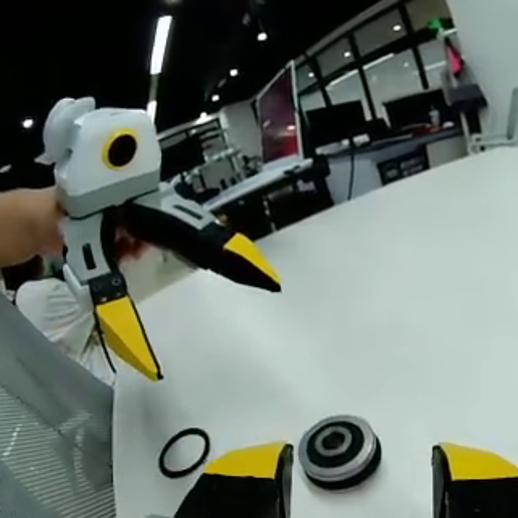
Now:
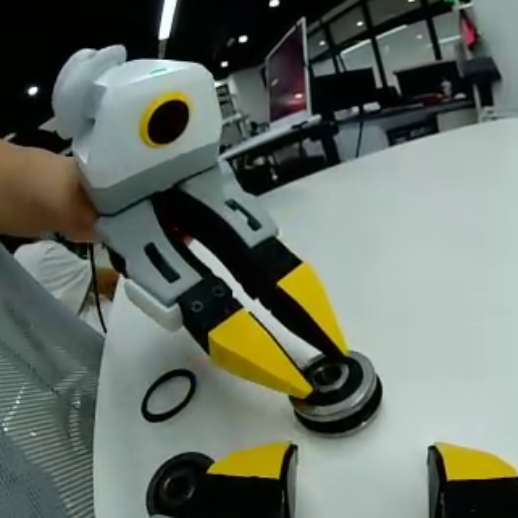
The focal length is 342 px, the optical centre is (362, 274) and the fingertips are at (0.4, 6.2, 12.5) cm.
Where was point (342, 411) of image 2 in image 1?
[346, 472]
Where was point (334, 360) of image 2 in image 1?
[338, 425]
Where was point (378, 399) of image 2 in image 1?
[378, 458]
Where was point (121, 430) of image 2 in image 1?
[140, 483]
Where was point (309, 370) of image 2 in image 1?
[315, 435]
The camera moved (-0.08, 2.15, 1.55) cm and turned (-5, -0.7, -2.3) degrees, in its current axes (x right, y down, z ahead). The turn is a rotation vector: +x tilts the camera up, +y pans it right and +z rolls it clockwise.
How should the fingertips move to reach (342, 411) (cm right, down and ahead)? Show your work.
Same point in image 1: (346, 472)
Lens distortion: too large to triangulate
Depth ≈ 13.3 cm
Right of the camera ≈ -0.8 cm
Down from the camera ≈ 5.6 cm
From the fingertips = (right, down, depth) - fingertips = (-0.8, 5.6, 13.3) - (0.4, 6.2, 12.5) = (-1.2, -0.6, 0.8) cm
Is that point where the fingertips would close? maybe
